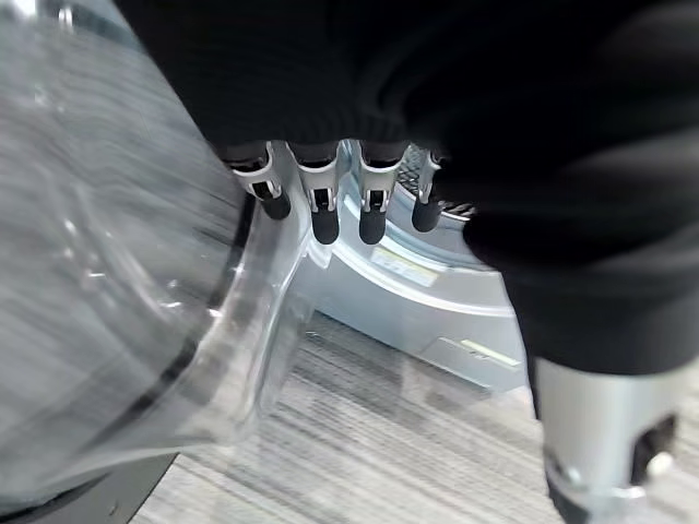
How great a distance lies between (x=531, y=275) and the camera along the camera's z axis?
61 mm

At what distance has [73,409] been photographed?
0.205m

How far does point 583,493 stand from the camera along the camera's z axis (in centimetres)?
7.4

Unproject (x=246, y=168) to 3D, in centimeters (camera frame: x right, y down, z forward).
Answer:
(-3.9, -4.0, 12.1)

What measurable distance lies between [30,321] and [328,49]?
0.834 feet

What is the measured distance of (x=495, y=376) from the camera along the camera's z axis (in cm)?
57.1

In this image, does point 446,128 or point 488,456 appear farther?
point 488,456

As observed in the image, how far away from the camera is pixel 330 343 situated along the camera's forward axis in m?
0.580

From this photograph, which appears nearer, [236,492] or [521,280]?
[521,280]

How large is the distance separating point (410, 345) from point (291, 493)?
27.9 centimetres

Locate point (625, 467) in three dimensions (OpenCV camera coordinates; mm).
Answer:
(52, 36, 66)

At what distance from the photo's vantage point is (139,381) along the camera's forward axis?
0.248m

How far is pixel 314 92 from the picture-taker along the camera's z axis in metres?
0.071

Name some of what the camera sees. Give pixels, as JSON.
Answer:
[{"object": "bulging door glass", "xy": [109, 272]}]

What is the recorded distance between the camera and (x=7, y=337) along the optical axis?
0.199m

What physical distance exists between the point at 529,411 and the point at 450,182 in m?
0.649

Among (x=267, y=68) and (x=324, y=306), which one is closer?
(x=267, y=68)

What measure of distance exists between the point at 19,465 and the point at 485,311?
0.452 m
